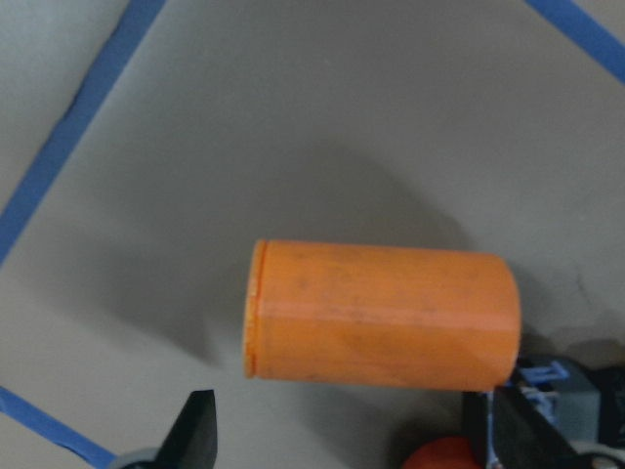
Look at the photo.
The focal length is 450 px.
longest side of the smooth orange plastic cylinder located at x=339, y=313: 8.1 centimetres.
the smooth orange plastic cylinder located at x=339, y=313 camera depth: 13.1 centimetres.
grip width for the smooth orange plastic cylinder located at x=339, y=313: 4.2 centimetres.
